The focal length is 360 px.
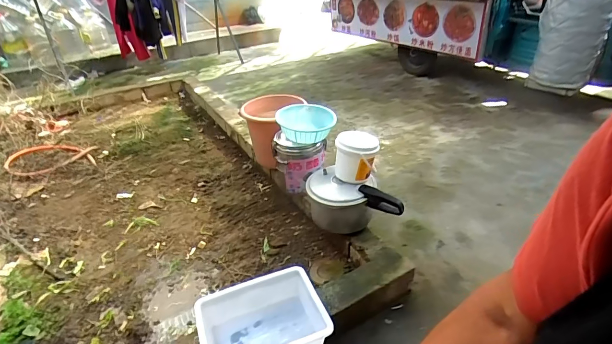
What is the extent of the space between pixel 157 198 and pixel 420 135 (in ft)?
6.108

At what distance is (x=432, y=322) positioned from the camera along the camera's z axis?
132.7 cm

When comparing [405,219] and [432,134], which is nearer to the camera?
[405,219]

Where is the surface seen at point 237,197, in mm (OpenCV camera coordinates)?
(-398, 147, 2092)

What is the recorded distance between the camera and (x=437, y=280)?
146.7 centimetres

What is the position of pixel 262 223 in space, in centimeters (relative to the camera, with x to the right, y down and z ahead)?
(-22.5, 26.7, 186.2)

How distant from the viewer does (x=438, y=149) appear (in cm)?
244.8

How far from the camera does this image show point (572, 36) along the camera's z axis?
229.4cm

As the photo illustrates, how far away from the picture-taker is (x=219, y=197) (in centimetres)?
209.5

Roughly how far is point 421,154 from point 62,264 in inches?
82.65

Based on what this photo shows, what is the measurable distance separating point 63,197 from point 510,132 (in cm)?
295.2

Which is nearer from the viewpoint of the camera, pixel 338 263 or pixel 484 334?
pixel 484 334

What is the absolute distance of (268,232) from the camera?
1.789m

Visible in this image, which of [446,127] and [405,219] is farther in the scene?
[446,127]

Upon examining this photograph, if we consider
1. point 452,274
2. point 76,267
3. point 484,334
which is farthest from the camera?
point 76,267

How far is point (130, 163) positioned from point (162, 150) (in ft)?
0.868

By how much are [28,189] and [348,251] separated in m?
1.939

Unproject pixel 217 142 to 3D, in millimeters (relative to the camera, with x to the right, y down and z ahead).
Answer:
(-679, -228, 2769)

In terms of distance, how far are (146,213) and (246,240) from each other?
0.638m

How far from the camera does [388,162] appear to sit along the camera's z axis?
2325mm

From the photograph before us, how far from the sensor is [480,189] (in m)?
2.024

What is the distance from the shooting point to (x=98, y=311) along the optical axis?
4.639ft

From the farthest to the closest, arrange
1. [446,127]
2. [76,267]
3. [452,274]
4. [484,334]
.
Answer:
[446,127] > [76,267] > [452,274] > [484,334]
